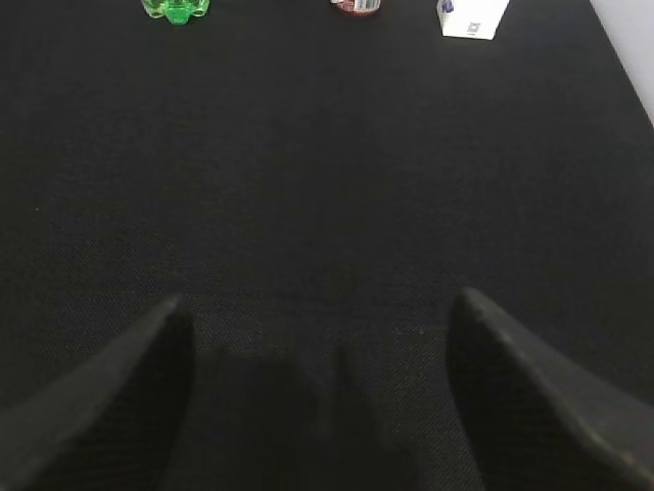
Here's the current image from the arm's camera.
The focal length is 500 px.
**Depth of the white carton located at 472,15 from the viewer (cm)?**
45.4

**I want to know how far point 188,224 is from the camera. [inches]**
12.6

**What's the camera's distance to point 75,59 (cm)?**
40.1

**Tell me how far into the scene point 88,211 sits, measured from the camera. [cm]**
31.9

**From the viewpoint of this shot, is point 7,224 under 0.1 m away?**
No

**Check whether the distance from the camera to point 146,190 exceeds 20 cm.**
Yes

